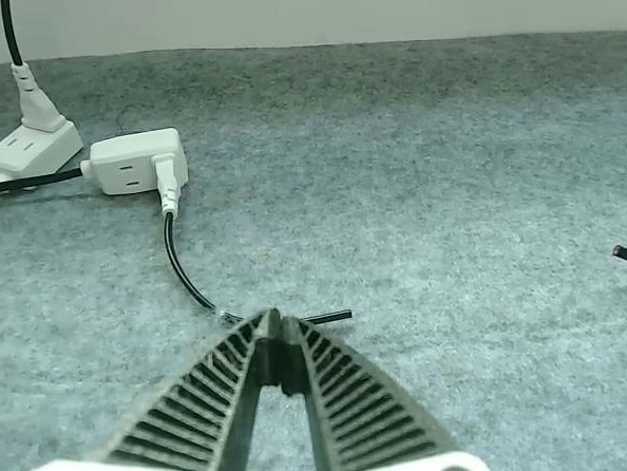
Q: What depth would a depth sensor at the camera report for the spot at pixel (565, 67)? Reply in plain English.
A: The depth at the spot at pixel (565, 67) is 15.5 in.
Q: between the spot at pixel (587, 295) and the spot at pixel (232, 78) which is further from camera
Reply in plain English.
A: Measured from the camera, the farther of the spot at pixel (587, 295) and the spot at pixel (232, 78) is the spot at pixel (232, 78).
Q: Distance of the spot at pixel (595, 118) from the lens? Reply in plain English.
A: From the viewpoint of this photo, the spot at pixel (595, 118) is 13.4 in away.
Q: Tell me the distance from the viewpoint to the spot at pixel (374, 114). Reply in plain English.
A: From where the picture was taken, the spot at pixel (374, 114) is about 13.5 in away.
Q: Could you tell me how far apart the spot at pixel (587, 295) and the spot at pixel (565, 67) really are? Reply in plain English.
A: The straight-line distance between the spot at pixel (587, 295) and the spot at pixel (565, 67) is 9.7 in.
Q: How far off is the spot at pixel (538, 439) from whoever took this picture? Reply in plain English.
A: The camera is separated from the spot at pixel (538, 439) by 7.3 in.
